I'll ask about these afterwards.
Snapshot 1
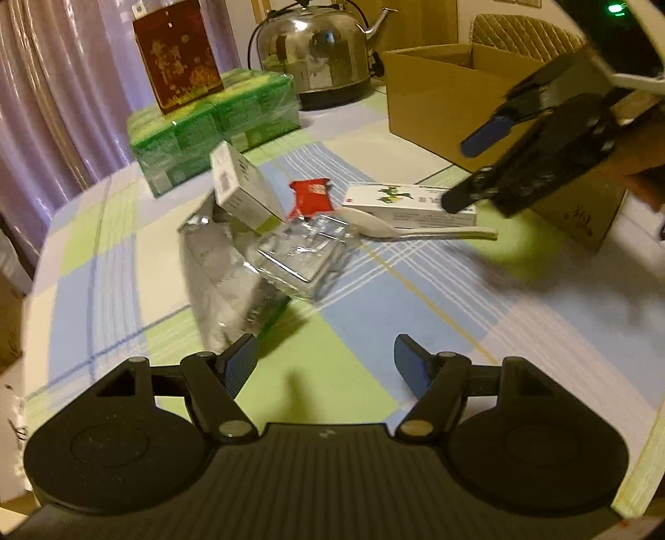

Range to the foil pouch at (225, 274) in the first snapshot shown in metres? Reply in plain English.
The camera is 0.190 metres from the foil pouch at (225, 274) in the first snapshot shown.
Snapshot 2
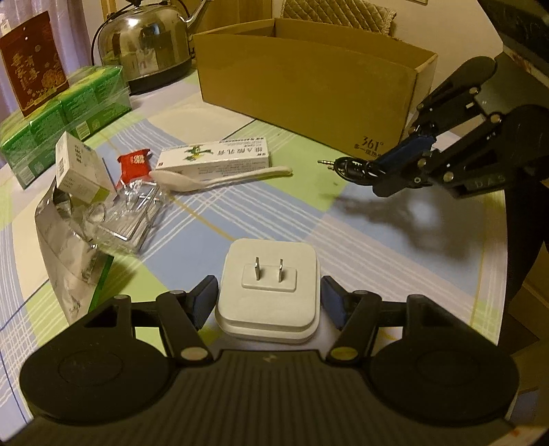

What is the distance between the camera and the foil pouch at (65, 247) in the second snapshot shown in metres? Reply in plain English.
It's about 0.133 metres away.
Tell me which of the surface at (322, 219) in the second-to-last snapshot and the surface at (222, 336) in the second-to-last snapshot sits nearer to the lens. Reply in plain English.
It's the surface at (222, 336) in the second-to-last snapshot.
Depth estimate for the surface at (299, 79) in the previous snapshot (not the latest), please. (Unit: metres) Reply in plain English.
Approximately 0.434 metres.
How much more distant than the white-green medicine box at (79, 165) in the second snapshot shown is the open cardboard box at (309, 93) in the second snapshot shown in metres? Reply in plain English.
Around 0.074 metres deeper.
